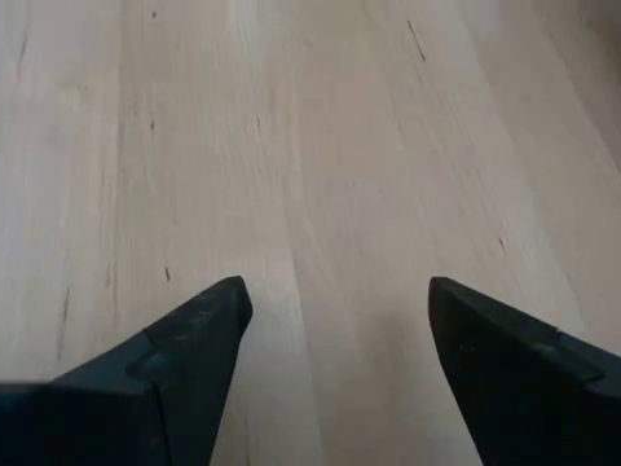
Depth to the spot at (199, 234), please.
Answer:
~0.115 meters.
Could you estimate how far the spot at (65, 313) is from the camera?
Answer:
~0.099 meters.
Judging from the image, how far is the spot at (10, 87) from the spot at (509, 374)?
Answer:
~0.147 meters.
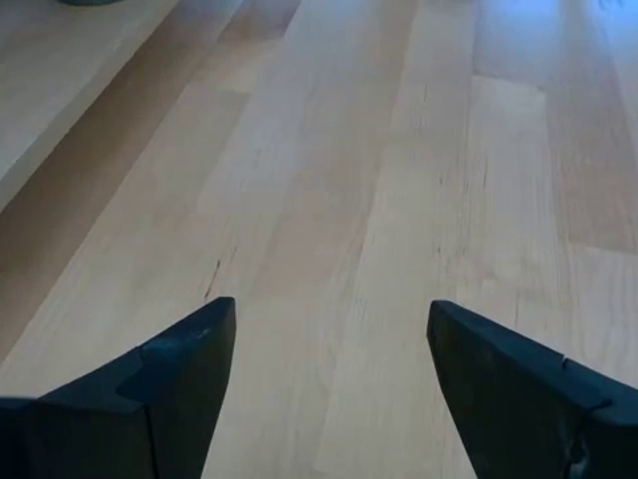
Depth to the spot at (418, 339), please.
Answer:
~0.184 meters.
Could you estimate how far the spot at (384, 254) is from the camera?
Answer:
~0.208 meters.
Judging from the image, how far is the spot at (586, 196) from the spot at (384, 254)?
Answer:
~0.115 meters.
